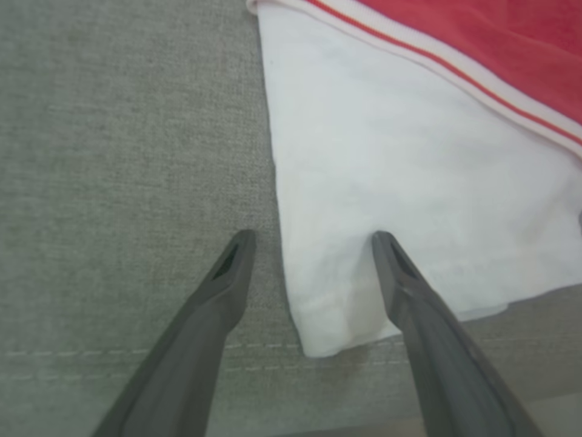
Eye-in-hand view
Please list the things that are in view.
White and red fabric, grey cloth surface, two dark gripper fingers.
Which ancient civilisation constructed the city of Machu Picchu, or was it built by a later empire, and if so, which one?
Machu Picchu was built by the Inca Empire in the fifteenth century.
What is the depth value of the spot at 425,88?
11 cm
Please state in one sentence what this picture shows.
The picture shows two dark gripper fingers above a piece of white and red fabric lying on a grey cloth surface.
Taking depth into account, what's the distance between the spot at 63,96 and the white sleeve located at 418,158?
12 cm
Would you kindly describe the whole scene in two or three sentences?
A white piece of fabric, joined to a red section by a white band with a red stripe, rests on a grey woven surface. Two dark gripper fingers extend from the bottom of the view, one over the grey surface and the other over the white fabric. A line of stitching runs across the lower part of the grey surface.
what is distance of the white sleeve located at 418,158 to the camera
11 cm
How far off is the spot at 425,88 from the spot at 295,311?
10 cm
